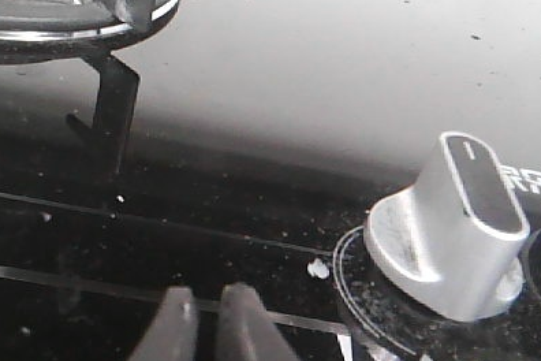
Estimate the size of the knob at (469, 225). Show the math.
True span ~ 3.7 cm
Endpoints: (406, 293), (507, 186)
Apparent span = sqrt((507 - 406)**2 + (293 - 186)**2) = 147 px
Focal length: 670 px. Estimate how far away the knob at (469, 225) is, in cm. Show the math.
Depth = focal length * true span / apparent span = 670 * 3.7 / 147 = 16.9 cm
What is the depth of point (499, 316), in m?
0.189
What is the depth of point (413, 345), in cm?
17.3
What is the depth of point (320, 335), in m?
0.169
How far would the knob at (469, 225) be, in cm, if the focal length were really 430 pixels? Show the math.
Depth = focal length * true span / apparent span = 430 * 3.7 / 147 = 10.8 cm
